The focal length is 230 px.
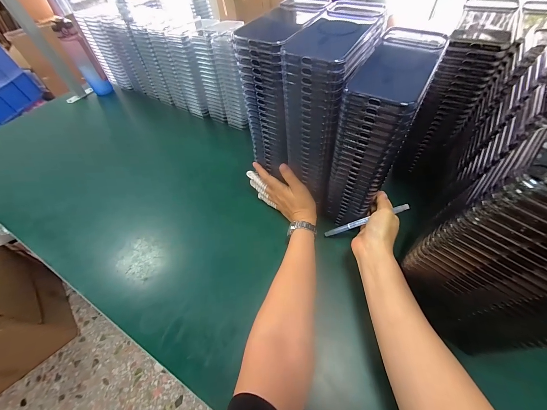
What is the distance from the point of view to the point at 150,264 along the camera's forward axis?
45.7 cm

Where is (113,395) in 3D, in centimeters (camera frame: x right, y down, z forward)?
(-65.9, 78.3, 96.7)

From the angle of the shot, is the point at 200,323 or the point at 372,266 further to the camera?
the point at 200,323

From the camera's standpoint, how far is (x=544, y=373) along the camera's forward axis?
42.9 centimetres

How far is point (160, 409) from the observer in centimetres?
92.7

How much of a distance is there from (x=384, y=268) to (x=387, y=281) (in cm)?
1.8

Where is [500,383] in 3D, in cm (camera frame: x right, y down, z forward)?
(47.8, 37.7, 49.5)

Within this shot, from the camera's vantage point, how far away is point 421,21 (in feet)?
5.119

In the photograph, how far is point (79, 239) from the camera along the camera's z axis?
0.566 meters

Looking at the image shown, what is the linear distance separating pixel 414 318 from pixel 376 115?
24.5 centimetres

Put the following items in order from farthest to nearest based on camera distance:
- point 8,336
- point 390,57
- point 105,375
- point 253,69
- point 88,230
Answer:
point 105,375, point 8,336, point 88,230, point 253,69, point 390,57

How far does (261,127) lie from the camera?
404 mm

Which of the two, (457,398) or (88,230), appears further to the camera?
(88,230)

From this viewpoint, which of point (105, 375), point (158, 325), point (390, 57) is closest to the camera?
point (390, 57)

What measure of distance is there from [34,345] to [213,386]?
1.195 meters

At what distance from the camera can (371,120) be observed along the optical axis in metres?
0.265

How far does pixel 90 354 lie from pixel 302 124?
138.7 centimetres

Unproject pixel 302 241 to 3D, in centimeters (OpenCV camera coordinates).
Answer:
(5.0, 6.1, 40.0)

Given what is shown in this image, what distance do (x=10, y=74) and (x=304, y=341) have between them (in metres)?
2.473

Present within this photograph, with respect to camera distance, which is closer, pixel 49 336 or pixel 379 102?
pixel 379 102

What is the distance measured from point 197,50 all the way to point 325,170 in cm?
49.5

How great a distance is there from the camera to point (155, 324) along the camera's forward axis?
1.254 feet

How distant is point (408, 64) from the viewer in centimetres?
27.5
